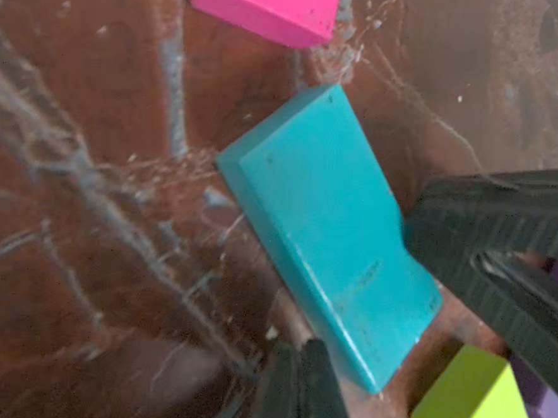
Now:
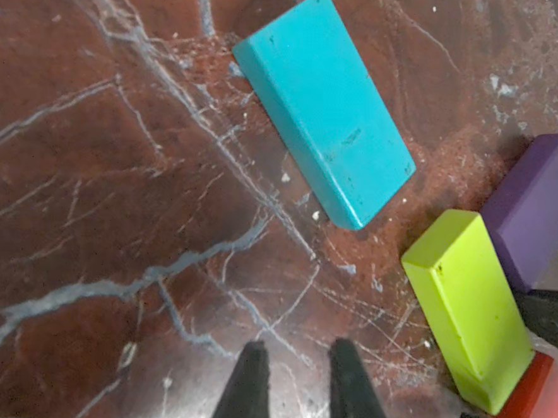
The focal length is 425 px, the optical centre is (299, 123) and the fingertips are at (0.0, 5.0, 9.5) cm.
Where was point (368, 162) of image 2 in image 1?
[386, 305]
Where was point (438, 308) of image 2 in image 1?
out of view
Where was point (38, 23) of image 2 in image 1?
out of view
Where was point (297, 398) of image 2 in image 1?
out of view
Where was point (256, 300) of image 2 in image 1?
out of view
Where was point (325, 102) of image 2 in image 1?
[335, 234]
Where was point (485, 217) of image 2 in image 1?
[516, 372]
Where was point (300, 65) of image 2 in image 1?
[305, 189]
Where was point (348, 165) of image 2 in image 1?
[362, 313]
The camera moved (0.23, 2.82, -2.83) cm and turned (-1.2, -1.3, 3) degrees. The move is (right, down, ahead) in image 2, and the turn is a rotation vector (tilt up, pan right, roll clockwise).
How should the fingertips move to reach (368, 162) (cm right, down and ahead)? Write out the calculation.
In image 1: (386, 305)
Lens distortion: small
Corrected for the turn = (386, 305) rotated by (1.2, 1.3, -3) degrees = (404, 290)
Shift in y = 290 - 162 = 128 px
Pixels from centre = 290 - 123 = 167 px
Depth = (focal length * move down - pixels from centre * move ahead) / shift = (425 * 2.82 - 167 * (-2.83)) / 128 = (1198.5 - (-472.61)) / 128 = 1671.11 / 128 = 13.1 cm
Right of the camera = (x - centre x) * depth / focal length = (368 - 299) * 13.1 / 425 = 2.1 cm
Down from the camera = (y - centre y) * depth / focal length = (162 - 123) * 13.1 / 425 = 1.2 cm
Offset = (right, down, depth) - fingertips = (2.1, 1.2, 13.1) - (0.0, 5.0, 9.5) = (2.1, -3.8, 3.6) cm
Is that point where the fingertips would close? no
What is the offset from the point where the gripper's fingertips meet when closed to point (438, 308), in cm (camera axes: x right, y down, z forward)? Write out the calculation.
In image 1: out of view, so can't triangulate
Estimated depth ~ 14.2 cm
Right of the camera ~ 4.6 cm
Down from the camera ~ 5.8 cm
Offset = (right, down, depth) - fingertips = (4.6, 5.8, 14.2) - (0.0, 5.0, 9.5) = (4.6, 0.8, 4.7) cm
Is that point where the fingertips would close? no
